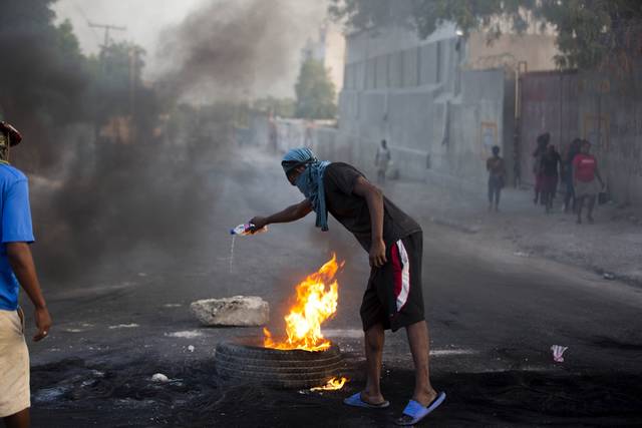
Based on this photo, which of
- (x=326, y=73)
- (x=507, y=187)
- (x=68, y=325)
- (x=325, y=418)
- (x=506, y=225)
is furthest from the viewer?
(x=326, y=73)

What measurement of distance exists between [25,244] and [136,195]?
13825 millimetres

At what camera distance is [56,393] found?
5.46 meters

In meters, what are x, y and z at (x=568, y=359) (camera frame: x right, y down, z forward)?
(1.80, 1.06, 6.44)

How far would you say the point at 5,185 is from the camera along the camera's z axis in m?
3.70

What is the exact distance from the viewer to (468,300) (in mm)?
9312

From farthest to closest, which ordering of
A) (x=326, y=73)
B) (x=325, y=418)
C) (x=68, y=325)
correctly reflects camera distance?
(x=326, y=73) > (x=68, y=325) > (x=325, y=418)

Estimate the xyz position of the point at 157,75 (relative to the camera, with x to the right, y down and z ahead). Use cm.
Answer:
(-405, -344, 2200)

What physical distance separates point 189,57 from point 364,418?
1753 cm

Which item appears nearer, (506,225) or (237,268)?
(237,268)

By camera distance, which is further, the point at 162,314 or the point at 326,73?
the point at 326,73

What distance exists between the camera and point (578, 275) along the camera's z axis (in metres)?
12.0

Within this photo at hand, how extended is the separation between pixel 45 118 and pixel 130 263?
28.6ft

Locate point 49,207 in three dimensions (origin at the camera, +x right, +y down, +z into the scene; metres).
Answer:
(-4.55, -0.10, 14.84)

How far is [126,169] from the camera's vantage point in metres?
19.7

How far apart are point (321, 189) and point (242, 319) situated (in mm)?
2925

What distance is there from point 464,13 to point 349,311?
11.6 meters

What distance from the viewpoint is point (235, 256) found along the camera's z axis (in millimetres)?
13055

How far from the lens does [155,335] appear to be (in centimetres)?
736

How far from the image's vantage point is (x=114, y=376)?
589 centimetres

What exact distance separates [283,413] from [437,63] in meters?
26.4

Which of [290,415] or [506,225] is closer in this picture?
[290,415]

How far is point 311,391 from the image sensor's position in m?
5.46
